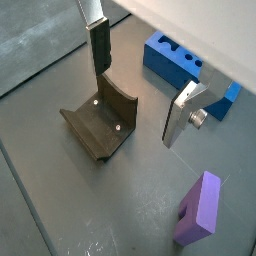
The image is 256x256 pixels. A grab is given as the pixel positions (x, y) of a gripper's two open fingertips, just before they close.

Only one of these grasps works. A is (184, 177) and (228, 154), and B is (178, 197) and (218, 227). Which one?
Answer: B

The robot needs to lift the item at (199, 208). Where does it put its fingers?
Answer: [[177, 199], [221, 212]]

